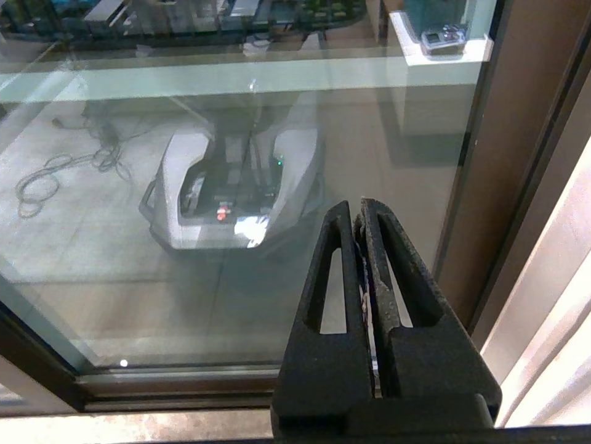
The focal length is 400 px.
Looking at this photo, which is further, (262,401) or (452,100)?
(262,401)

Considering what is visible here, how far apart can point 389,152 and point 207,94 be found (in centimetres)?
26.9

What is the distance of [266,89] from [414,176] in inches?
10.29

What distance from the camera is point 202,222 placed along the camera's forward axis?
0.718 m

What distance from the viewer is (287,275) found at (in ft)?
2.670

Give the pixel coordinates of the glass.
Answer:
(178, 184)

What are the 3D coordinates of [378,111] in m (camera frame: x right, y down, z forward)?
(0.115, -0.152, 0.541)

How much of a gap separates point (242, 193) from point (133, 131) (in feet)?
0.599

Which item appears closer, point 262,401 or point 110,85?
point 110,85

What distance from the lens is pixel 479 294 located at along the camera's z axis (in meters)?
0.800

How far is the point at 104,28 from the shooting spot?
48.4 cm

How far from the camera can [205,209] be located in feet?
2.279

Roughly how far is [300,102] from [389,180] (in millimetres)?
192

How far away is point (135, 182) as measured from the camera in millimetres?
658

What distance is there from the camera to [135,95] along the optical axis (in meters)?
0.547

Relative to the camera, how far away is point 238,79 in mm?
522

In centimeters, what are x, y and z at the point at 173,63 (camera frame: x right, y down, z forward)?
(-15.2, -19.8, 51.2)
